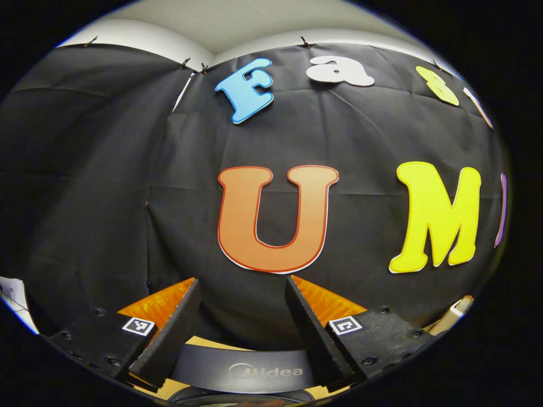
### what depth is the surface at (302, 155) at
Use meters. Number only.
0.417

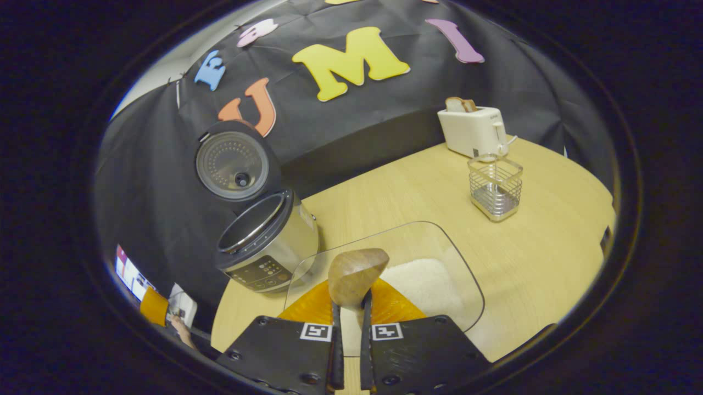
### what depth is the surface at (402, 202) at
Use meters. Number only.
0.450

